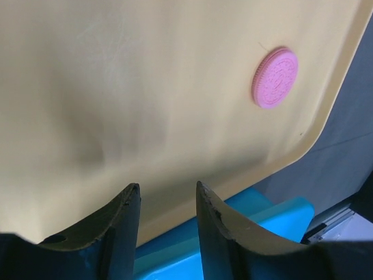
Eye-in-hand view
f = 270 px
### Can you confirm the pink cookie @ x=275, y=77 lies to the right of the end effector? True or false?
True.

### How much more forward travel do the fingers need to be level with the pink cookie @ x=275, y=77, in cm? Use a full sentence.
In the gripper's forward direction, the gap from the tips to the pink cookie @ x=275, y=77 measures 9.1cm.

